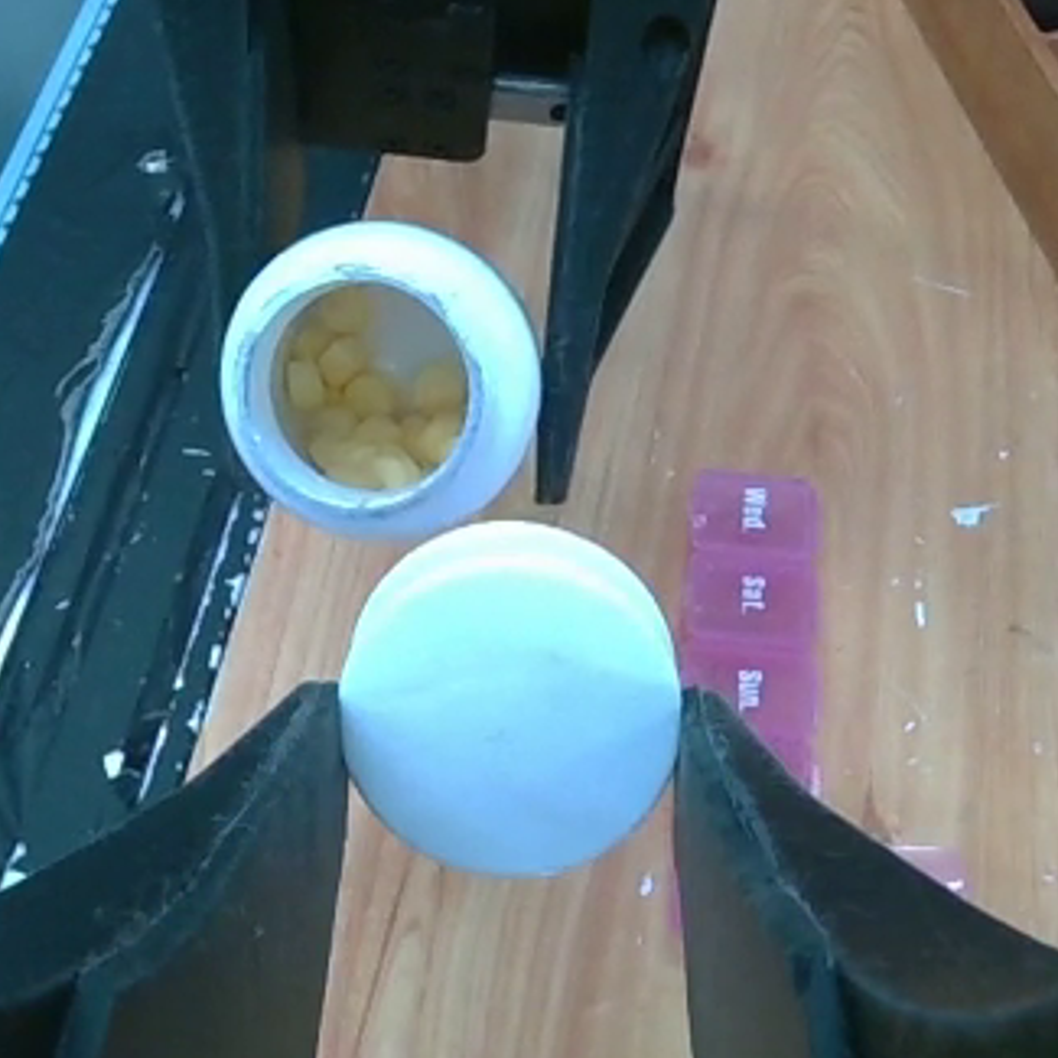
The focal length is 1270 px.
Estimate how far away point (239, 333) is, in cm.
18.5
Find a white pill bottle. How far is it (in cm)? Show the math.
Location: (375, 346)
Opposite edges: (222, 380), (538, 380)
Span in the image = 538 - 222 = 316 px
Real span ≈ 4.6 cm
Depth = focal length × real span / span in the image = 1270 × 4.6 / 316 = 18.5 cm
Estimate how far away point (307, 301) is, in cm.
18.4
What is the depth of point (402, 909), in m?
0.357
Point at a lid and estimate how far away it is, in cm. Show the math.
Location: (506, 695)
Opposite edges: (511, 522), (511, 874)
Span in the image = 874 - 522 = 352 px
Real span ≈ 4.0 cm
Depth = focal length × real span / span in the image = 1270 × 4.0 / 352 = 14.4 cm
